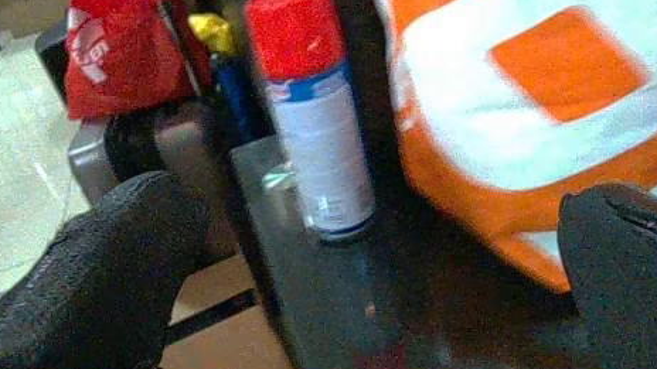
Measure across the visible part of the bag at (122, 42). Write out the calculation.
Physical size ≈ 22.0 cm
Opposite edges: (67, 42), (198, 42)
Size in the image = 198 - 67 = 131 px
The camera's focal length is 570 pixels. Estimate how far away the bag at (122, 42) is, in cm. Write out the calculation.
Depth = focal length · physical size / size in the image = 570 · 22.0 / 131 = 95.7 cm
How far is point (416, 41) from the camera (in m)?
0.334
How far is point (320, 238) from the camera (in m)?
0.501
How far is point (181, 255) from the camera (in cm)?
9.2
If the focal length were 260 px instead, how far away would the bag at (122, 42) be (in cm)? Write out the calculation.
Depth = focal length · physical size / size in the image = 260 · 22.0 / 131 = 43.7 cm
